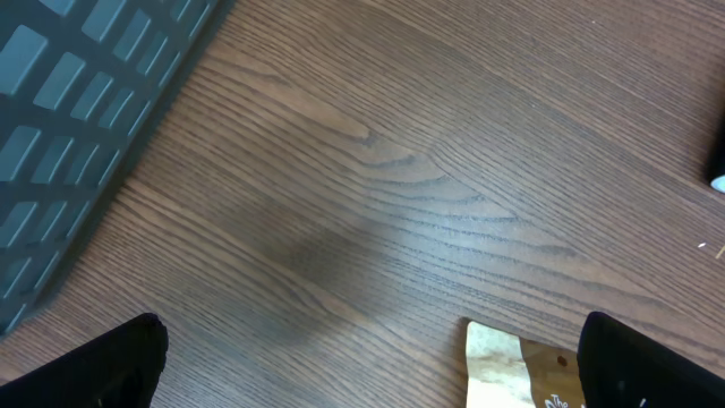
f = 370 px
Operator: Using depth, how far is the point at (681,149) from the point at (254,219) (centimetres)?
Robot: About 34.9 centimetres
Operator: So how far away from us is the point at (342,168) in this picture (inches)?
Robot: About 11.2 inches
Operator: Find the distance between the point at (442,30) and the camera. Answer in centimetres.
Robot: About 29.4 centimetres
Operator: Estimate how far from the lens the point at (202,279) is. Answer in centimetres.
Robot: About 27.6 centimetres
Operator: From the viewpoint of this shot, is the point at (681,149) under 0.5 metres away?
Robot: Yes
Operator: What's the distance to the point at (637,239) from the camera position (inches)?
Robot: About 11.6 inches
